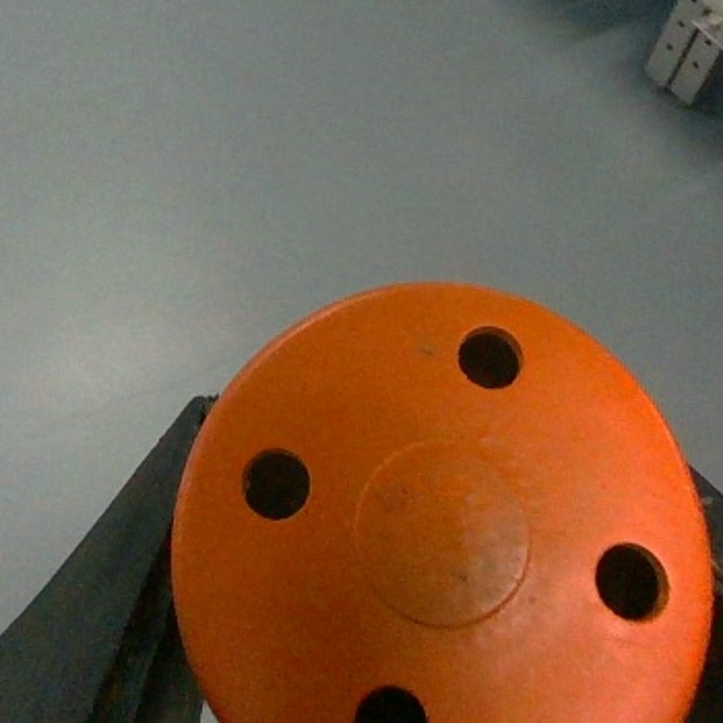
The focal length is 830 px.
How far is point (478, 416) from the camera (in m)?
0.071
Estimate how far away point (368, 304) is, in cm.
7.5
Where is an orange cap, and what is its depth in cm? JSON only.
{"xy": [438, 517], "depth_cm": 6.8}
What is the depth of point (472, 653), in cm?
6.5
